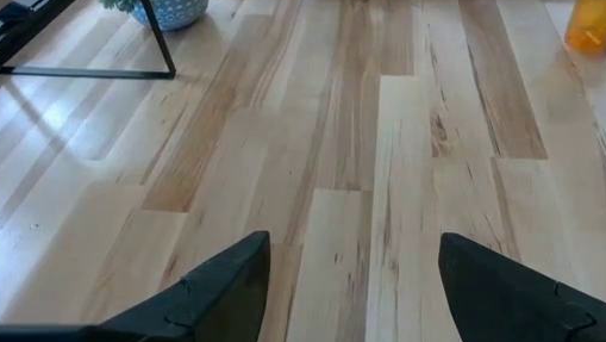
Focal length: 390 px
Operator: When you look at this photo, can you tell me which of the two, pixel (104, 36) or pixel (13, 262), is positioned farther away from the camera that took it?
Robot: Pixel (104, 36).
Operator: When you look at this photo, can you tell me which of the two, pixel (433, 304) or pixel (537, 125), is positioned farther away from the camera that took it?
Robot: Pixel (537, 125).
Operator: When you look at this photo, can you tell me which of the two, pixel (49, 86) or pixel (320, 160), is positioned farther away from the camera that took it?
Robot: Pixel (49, 86).
